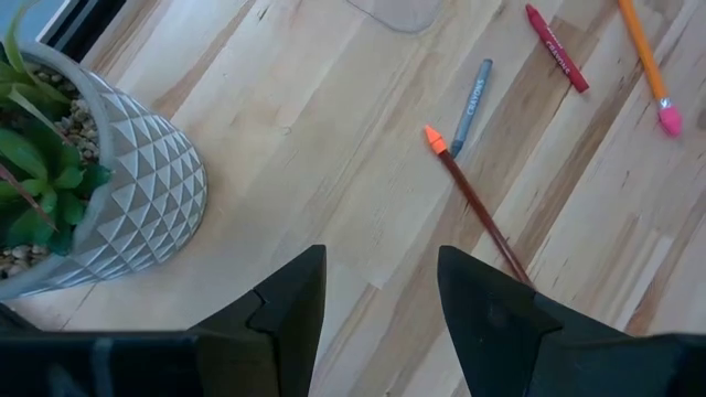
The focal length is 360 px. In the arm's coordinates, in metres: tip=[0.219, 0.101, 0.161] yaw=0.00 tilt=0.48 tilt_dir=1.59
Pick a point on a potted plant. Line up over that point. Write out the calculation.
Potted plant: at (104, 172)
Spot straight below the gripper: (371, 255)
Error right in the picture ≈ -0.128 m
Error up in the picture ≈ 0.040 m
Picture right, in the arm's axes = (cos(yaw), sin(yaw)) = (cos(0.00), sin(0.00)) = (1.000, 0.000)
Picture up, in the arm's axes = (-sin(yaw), cos(yaw)) = (0.000, 1.000)
Move = error right · picture right + error up · picture up = -0.128 · (1.000, 0.000) + 0.040 · (0.000, 1.000) = (-0.128, 0.040) m
New position = tip + move = (0.219, 0.101) + (-0.128, 0.040) = (0.091, 0.141) m
Distance to move = √((-0.128)² + 0.040²) = 0.134 m
Lined up before the move (within 0.02 m)? 0.134 ≥ 0.02, so no
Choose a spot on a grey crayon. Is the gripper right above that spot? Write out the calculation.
Grey crayon: at (483, 72)
Spot straight below the gripper: (371, 255)
Error right in the picture ≈ 0.094 m
Error up in the picture ≈ 0.150 m
Picture right, in the arm's axes = (cos(yaw), sin(yaw)) = (cos(0.00), sin(0.00)) = (1.000, 0.000)
Picture up, in the arm's axes = (-sin(yaw), cos(yaw)) = (0.000, 1.000)
Move = error right · picture right + error up · picture up = 0.094 · (1.000, 0.000) + 0.150 · (0.000, 1.000) = (0.094, 0.150) m
New position = tip + move = (0.219, 0.101) + (0.094, 0.150) = (0.313, 0.251) m
Distance to move = √(0.094² + 0.150²) = 0.177 m
Lined up (within 0.02 m)? 0.177 ≥ 0.02, so no
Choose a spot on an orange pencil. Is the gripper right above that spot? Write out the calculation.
Orange pencil: at (670, 117)
Spot straight below the gripper: (371, 255)
Error right in the picture ≈ 0.243 m
Error up in the picture ≈ 0.110 m
Picture right, in the arm's axes = (cos(yaw), sin(yaw)) = (cos(0.00), sin(0.00)) = (1.000, 0.000)
Picture up, in the arm's axes = (-sin(yaw), cos(yaw)) = (0.000, 1.000)
Move = error right · picture right + error up · picture up = 0.243 · (1.000, 0.000) + 0.110 · (0.000, 1.000) = (0.243, 0.110) m
New position = tip + move = (0.219, 0.101) + (0.243, 0.110) = (0.462, 0.211) m
Distance to move = √(0.243² + 0.110²) = 0.267 m
Lined up (within 0.02 m)? 0.267 ≥ 0.02, so no
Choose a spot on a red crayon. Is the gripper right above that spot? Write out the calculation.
Red crayon: at (537, 21)
Spot straight below the gripper: (371, 255)
Error right in the picture ≈ 0.141 m
Error up in the picture ≈ 0.195 m
Picture right, in the arm's axes = (cos(yaw), sin(yaw)) = (cos(0.00), sin(0.00)) = (1.000, 0.000)
Picture up, in the arm's axes = (-sin(yaw), cos(yaw)) = (0.000, 1.000)
Move = error right · picture right + error up · picture up = 0.141 · (1.000, 0.000) + 0.195 · (0.000, 1.000) = (0.141, 0.195) m
New position = tip + move = (0.219, 0.101) + (0.141, 0.195) = (0.360, 0.296) m
Distance to move = √(0.141² + 0.195²) = 0.241 m
Lined up (within 0.02 m)? 0.241 ≥ 0.02, so no
